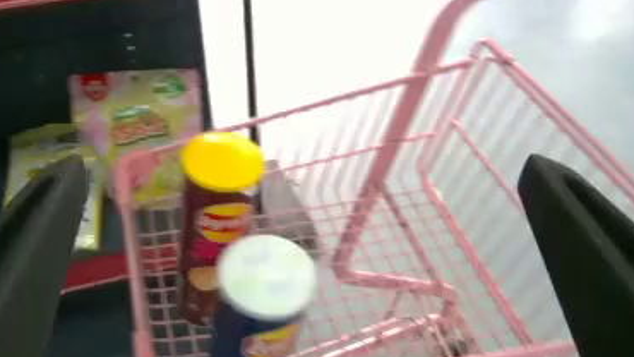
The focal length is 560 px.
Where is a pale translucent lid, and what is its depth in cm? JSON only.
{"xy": [264, 265], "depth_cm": 37.5}
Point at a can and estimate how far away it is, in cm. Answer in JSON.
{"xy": [221, 157], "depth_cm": 45.0}
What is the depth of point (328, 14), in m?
2.239
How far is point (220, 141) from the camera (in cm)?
45.6
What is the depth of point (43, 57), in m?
0.854
